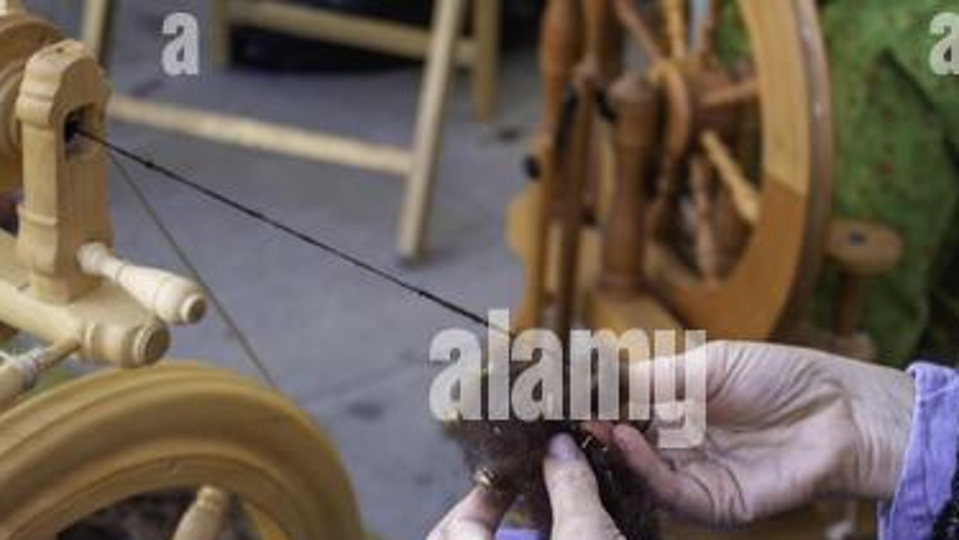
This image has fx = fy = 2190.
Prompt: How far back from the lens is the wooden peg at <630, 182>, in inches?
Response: Estimated at 69.9 inches.

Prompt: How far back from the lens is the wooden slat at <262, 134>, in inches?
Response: Estimated at 92.8 inches.

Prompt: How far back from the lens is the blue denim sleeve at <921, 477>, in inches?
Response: Estimated at 44.7 inches.

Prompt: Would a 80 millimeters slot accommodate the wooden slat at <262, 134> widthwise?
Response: yes

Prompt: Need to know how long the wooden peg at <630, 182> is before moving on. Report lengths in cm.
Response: Estimated 17.7 centimeters.

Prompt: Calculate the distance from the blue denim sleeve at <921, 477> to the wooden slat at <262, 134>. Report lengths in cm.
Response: I'd say 136.5 centimeters.

